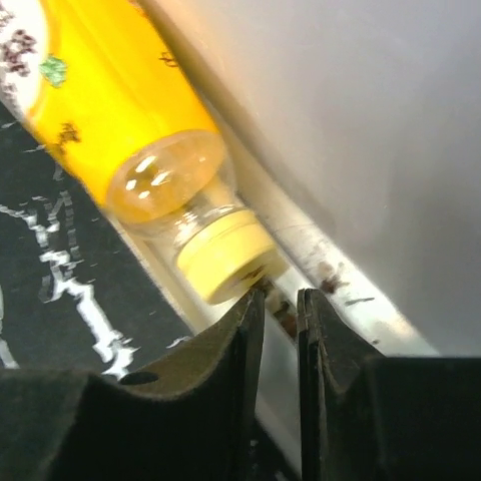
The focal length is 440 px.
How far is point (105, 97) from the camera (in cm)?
12.7
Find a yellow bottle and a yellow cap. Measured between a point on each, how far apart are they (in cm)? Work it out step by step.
Yellow bottle: pixel (73, 60), depth ~ 12.8 cm
Yellow cap: pixel (226, 256), depth ~ 12.6 cm
Offset across the image ~ 7.4 cm
Depth offset = 12.8 - 12.6 = 0.2 cm
Total distance = sqrt(offset across the image**2 + depth offset**2) = sqrt(7.4**2 + 0.2**2) = 7.4 cm
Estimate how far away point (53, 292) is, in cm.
15.7
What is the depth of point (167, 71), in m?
0.138
